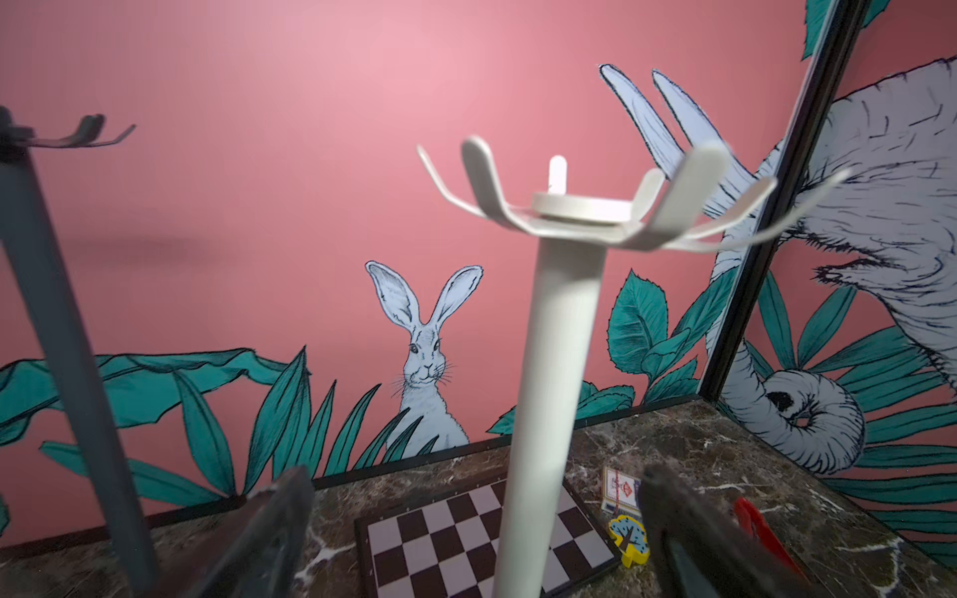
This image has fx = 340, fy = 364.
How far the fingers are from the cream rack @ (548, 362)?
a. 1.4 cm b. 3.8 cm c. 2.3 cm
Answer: b
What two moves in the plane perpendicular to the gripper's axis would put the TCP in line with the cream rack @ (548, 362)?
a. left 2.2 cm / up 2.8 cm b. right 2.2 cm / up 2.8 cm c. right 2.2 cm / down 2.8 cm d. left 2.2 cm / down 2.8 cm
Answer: b
